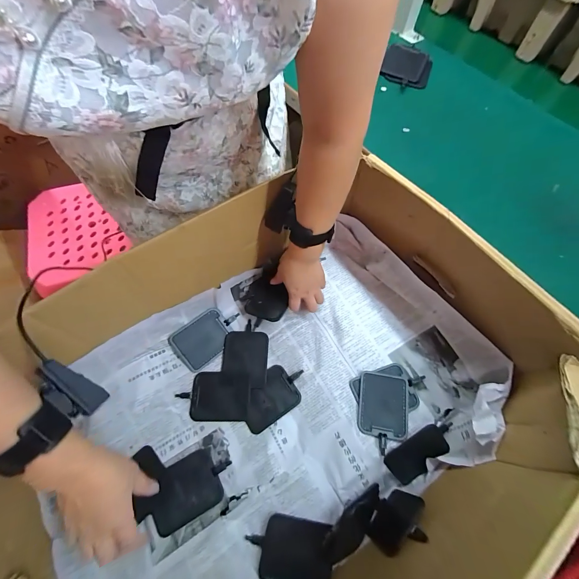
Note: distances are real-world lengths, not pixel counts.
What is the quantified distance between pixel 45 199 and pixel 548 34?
115.4 centimetres

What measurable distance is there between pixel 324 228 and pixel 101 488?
386mm

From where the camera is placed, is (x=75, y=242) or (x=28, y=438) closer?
(x=28, y=438)

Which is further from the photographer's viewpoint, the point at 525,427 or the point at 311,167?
the point at 525,427

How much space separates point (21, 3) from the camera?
0.140 metres

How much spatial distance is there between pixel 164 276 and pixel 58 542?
1.202ft

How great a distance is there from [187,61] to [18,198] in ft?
3.164

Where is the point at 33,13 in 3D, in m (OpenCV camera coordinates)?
(-0.127, -0.137, 0.144)

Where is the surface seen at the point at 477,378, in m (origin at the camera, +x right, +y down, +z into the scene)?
(0.297, 0.141, 0.459)

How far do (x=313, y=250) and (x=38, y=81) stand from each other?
324 mm

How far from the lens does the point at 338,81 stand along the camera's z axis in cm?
26.1

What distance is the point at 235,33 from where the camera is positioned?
0.187 metres

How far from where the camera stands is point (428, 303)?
0.484 meters

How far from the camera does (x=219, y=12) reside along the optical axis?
170mm

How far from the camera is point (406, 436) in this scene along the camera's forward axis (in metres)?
0.467

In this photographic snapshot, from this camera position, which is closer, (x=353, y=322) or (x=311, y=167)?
(x=311, y=167)

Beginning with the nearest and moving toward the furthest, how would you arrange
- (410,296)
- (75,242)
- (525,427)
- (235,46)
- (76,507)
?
(235,46), (76,507), (525,427), (410,296), (75,242)

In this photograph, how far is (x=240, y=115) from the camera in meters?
0.357

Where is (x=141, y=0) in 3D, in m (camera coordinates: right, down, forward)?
(-0.078, -0.153, 0.154)

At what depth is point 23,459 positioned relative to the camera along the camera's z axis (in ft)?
0.795

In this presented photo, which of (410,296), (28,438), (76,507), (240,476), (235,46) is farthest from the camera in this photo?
(410,296)

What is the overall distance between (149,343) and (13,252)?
1.664 feet

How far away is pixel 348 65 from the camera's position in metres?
0.251
